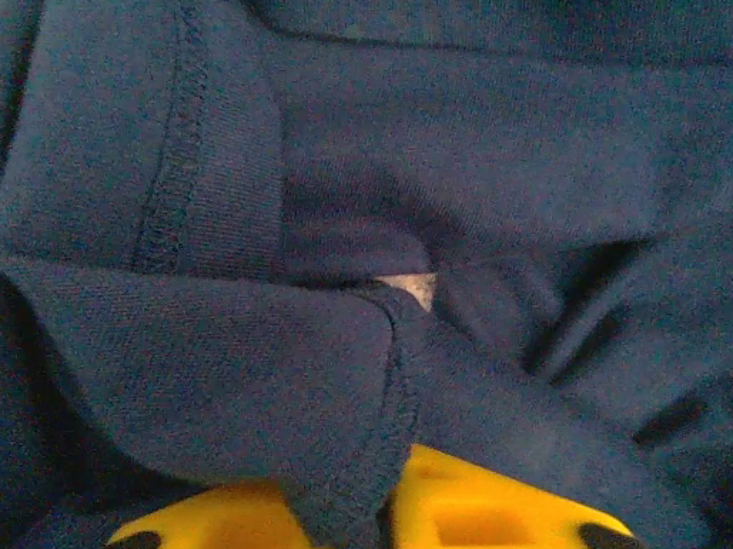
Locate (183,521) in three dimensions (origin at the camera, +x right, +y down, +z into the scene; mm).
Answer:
(-22, 29, 67)

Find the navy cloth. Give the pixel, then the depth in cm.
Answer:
[472,134], 11.7 cm

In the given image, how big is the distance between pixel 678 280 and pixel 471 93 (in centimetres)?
8.8

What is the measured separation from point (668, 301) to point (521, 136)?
0.246 feet

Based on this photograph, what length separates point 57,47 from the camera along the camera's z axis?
7.9 cm

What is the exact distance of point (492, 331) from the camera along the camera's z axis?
14.6 centimetres

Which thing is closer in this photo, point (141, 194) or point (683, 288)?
point (141, 194)

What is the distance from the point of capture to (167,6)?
0.293 ft

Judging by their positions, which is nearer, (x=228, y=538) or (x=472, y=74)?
(x=228, y=538)

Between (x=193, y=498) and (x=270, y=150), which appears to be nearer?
(x=193, y=498)

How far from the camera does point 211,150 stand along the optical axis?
0.090 meters

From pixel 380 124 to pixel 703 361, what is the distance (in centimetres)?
11.4

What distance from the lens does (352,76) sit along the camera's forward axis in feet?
0.371

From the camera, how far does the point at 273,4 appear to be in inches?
4.23

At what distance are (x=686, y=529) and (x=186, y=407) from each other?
0.133 metres

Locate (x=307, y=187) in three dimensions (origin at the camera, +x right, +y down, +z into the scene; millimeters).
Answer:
(-12, -18, 113)

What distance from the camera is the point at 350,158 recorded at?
0.113 metres

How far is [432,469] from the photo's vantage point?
0.264 ft
